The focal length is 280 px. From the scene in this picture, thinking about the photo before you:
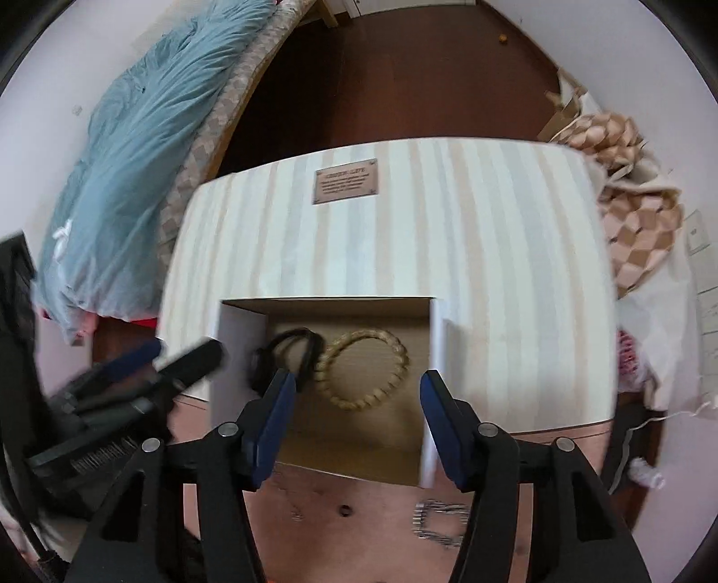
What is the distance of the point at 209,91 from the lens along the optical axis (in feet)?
1.379

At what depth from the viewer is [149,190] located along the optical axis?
0.349m

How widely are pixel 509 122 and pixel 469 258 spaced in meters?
0.869

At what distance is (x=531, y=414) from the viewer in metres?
0.183

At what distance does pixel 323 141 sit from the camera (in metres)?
0.910

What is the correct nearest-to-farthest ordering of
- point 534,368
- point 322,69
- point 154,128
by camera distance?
1. point 534,368
2. point 154,128
3. point 322,69

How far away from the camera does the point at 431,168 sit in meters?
0.254

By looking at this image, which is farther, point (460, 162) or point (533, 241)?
point (460, 162)

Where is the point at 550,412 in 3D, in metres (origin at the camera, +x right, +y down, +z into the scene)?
(0.161, 0.090, 0.177)

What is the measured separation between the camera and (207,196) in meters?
0.366

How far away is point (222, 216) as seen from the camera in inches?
13.38

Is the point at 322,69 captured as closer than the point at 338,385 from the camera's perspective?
No

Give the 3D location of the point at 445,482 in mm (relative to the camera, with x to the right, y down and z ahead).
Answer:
(75, 152, 193)

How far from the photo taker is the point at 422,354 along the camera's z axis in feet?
0.724

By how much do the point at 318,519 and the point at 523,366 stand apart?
24.4 centimetres

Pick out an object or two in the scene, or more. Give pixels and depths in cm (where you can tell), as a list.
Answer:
- beige beaded bracelet (366, 372)
- open cardboard tray (359, 453): 20.0 cm
- silver chain (438, 523)
- black band (287, 354)

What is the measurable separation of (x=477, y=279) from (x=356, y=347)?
120 mm

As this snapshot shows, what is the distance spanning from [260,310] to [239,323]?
0.023 metres
